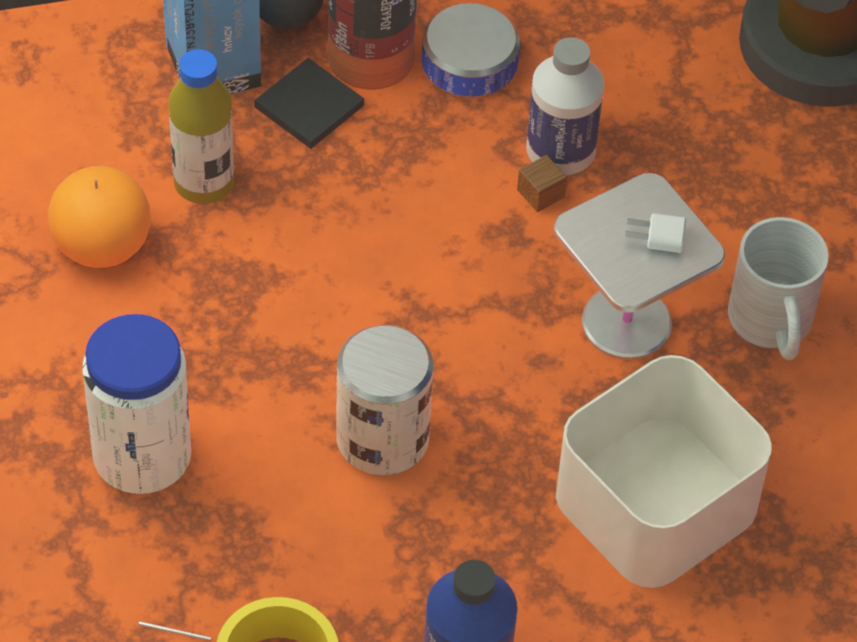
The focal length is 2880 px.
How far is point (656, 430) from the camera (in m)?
2.311
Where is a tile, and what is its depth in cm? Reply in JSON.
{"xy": [309, 103], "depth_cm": 248.7}
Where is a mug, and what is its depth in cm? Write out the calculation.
Location: (777, 283)
Edges: (761, 346), (792, 219)
Apparent span = sqrt((792 - 761)^2 + (346 - 219)^2) = 131 px
Real span ≈ 10.8 cm
Distance = focal length * real span / apparent span = 2880 * 10.8 / 131 = 237.4 cm
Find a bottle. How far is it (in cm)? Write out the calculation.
Location: (566, 107)
Edges: (531, 102), (600, 109)
Apparent span = sqrt((600 - 531)^2 + (109 - 102)^2) = 69 px
Real span ≈ 5.8 cm
Distance = focal length * real span / apparent span = 2880 * 5.8 / 69 = 242.1 cm
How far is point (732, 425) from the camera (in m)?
2.247
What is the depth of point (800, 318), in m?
2.339
